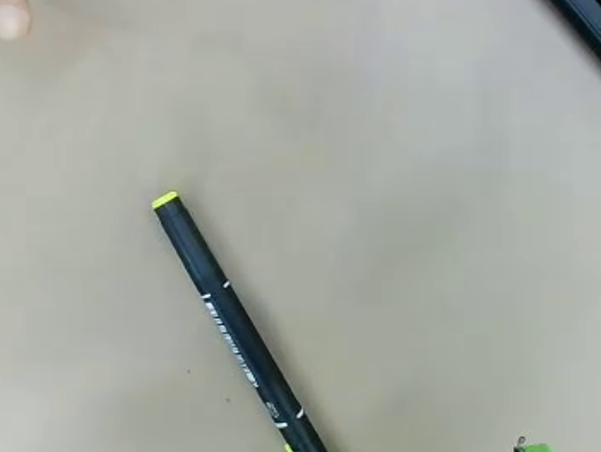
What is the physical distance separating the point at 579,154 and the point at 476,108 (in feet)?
0.127

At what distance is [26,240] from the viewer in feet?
0.678

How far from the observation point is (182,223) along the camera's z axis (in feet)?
0.642

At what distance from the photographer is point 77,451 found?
0.222 meters

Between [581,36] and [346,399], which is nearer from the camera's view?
[581,36]

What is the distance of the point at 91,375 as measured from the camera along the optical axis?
215mm

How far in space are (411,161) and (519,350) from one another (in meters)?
0.076

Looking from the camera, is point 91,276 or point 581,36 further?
point 91,276

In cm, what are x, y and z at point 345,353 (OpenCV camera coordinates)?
(1.5, 4.3, 20.9)

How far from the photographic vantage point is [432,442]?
0.213m

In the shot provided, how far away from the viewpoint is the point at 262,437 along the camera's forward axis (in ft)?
0.709

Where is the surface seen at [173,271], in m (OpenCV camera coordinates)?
(-0.043, 0.015, 0.206)

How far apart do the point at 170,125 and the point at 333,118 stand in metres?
0.052

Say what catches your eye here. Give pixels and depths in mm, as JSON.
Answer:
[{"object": "pen", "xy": [252, 356], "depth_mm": 202}]

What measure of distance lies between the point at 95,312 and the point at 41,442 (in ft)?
0.210

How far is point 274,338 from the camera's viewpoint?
8.22 inches

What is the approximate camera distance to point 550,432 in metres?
0.211
